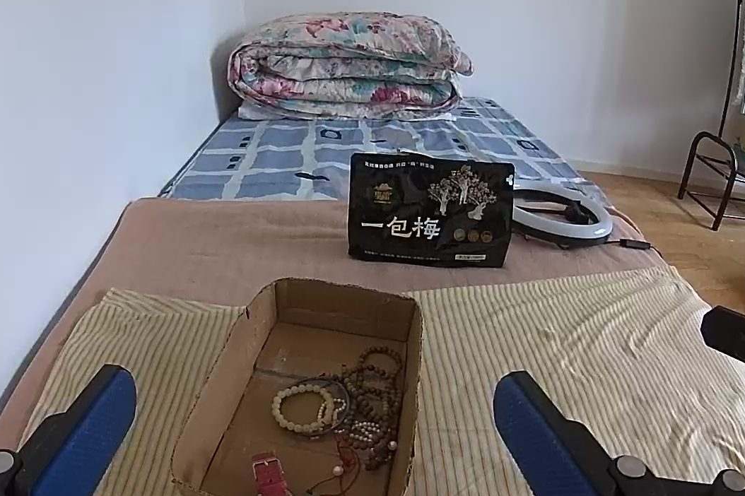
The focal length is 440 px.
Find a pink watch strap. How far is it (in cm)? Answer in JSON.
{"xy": [271, 482], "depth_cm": 27.5}
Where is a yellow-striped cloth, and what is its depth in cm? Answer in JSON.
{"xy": [557, 368], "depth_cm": 42.1}
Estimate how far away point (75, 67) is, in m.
0.532
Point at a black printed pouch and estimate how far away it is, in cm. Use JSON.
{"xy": [431, 210], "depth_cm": 58.7}
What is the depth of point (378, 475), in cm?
33.3
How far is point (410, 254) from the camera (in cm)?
60.5
